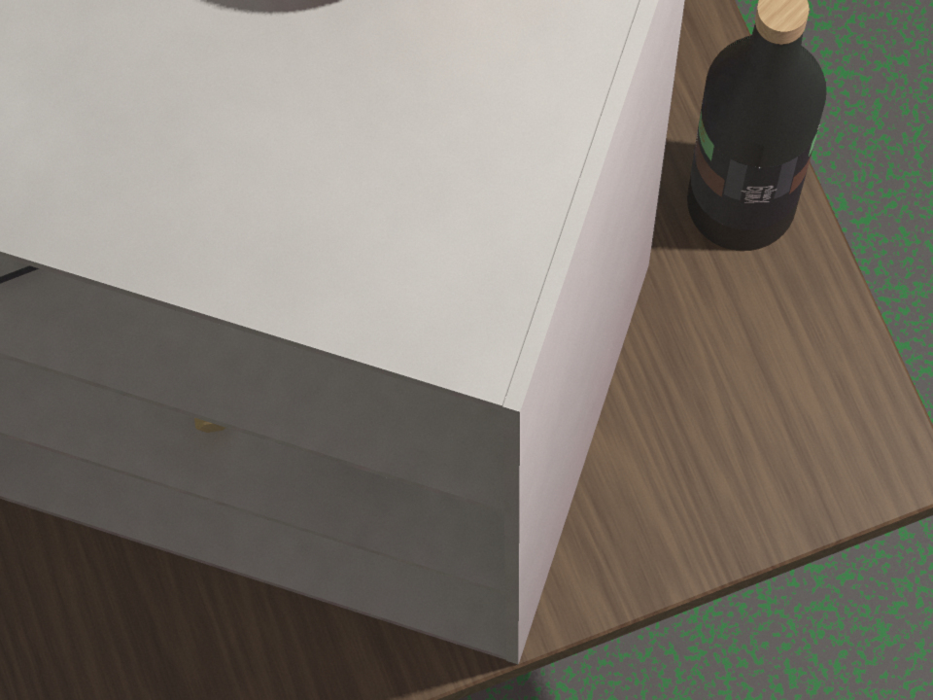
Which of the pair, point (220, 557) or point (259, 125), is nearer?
point (259, 125)

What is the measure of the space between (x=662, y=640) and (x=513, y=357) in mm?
1217

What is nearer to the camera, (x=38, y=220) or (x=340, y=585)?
(x=38, y=220)

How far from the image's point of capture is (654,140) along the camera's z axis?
154.6cm

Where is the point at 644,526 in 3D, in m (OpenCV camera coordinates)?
(0.119, 0.117, 1.783)

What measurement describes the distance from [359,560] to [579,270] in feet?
1.655

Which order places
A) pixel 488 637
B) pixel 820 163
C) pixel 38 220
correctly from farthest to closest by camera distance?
1. pixel 820 163
2. pixel 488 637
3. pixel 38 220

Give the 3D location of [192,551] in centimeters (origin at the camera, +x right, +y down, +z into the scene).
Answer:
(-18.1, 13.3, 177.4)

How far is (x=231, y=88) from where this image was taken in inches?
50.54

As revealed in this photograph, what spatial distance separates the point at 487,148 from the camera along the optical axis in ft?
4.172

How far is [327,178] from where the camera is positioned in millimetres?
1268

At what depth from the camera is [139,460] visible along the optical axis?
160.5 cm

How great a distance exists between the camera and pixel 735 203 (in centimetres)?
176.6

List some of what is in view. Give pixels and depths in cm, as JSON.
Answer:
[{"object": "bottle", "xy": [756, 131], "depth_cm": 166.1}]

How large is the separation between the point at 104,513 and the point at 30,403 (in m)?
0.184

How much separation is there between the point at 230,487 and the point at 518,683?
85.7 cm

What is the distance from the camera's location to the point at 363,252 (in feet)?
4.120

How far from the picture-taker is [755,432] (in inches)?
70.97
